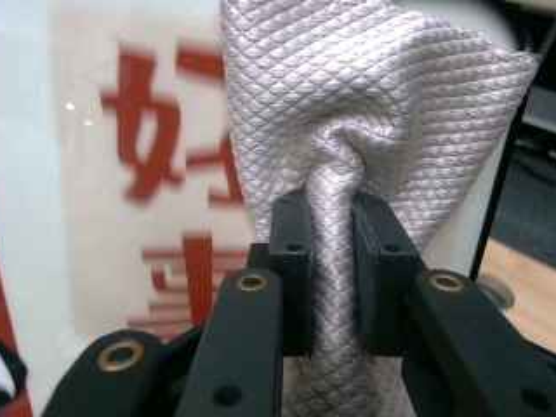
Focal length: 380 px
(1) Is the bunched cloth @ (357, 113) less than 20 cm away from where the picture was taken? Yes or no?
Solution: yes
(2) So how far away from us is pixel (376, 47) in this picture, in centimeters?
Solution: 8.3
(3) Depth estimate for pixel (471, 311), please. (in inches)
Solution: 2.4
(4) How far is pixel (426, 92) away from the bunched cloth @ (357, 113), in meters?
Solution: 0.017
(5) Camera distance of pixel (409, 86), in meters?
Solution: 0.086
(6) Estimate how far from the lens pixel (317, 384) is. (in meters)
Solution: 0.086
